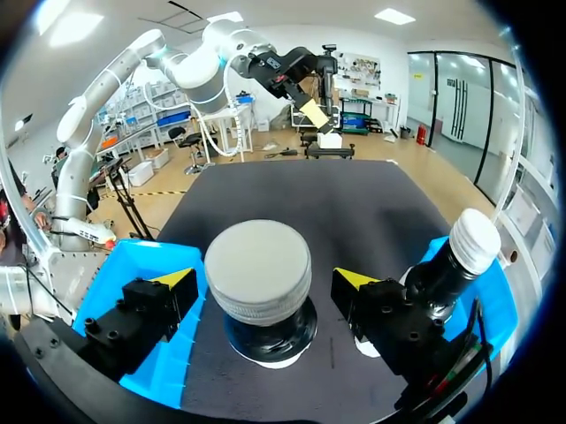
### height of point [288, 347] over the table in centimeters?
12.5cm

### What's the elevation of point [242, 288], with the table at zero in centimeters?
18.0cm

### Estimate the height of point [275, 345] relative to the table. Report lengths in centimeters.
13.2cm

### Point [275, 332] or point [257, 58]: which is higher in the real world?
point [257, 58]

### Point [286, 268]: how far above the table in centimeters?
18.1cm

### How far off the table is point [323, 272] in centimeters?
0.0cm

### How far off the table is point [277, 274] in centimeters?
18.0cm

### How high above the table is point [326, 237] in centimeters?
0.0cm

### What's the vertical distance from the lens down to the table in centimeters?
24.6cm

